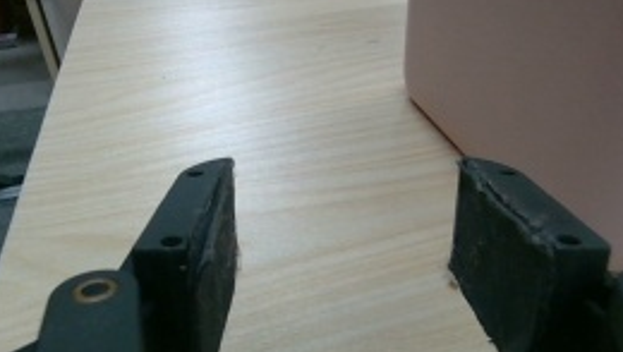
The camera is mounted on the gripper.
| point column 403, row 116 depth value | 25.3 centimetres |
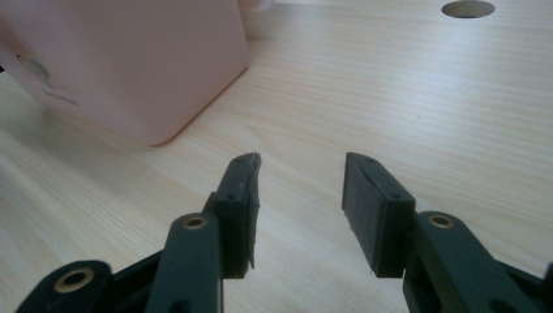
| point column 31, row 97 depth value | 32.6 centimetres |
